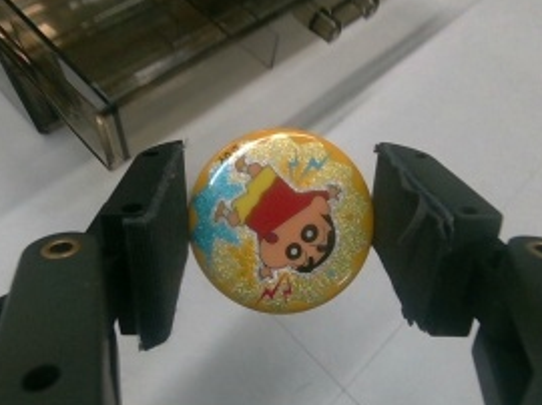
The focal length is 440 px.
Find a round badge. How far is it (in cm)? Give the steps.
Position in the image: (282, 201)
Opposite edges: (281, 129), (281, 311)
Apparent size = 311 - 129 = 182 px
Physical size ~ 4.4 cm
Depth = focal length * physical size / apparent size = 440 * 4.4 / 182 = 10.6 cm
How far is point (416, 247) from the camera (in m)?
0.089
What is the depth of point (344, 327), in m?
0.162
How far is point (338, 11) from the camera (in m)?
0.175
